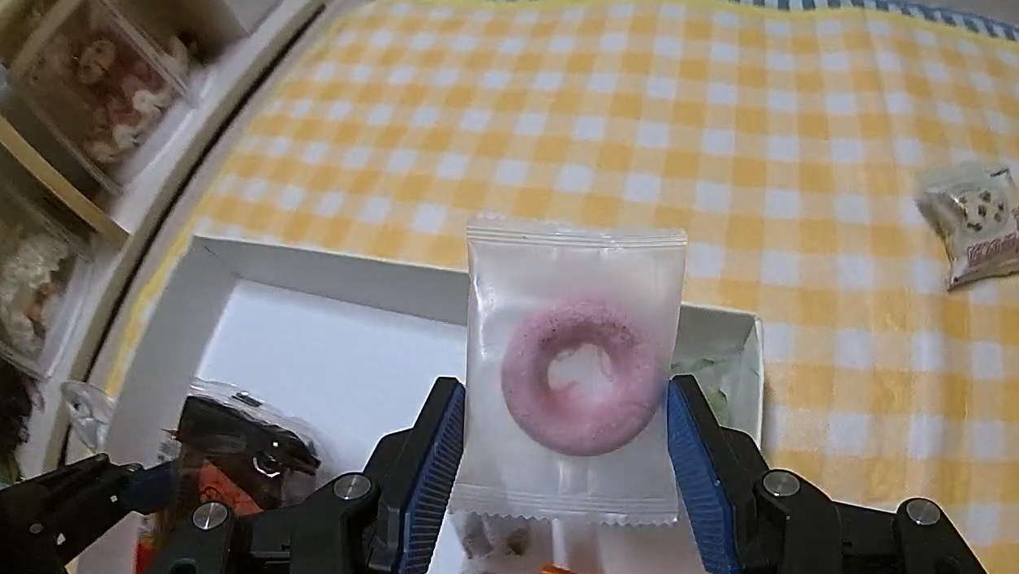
[request] After spinning the image half a turn, is the box @ (339, 341) on the right-hand side?
[reply] Yes.
[request] If the image were mistakenly rotated a full 360 degrees, which side of centre would the box @ (339, 341) land on, right or left?
[reply] Left.
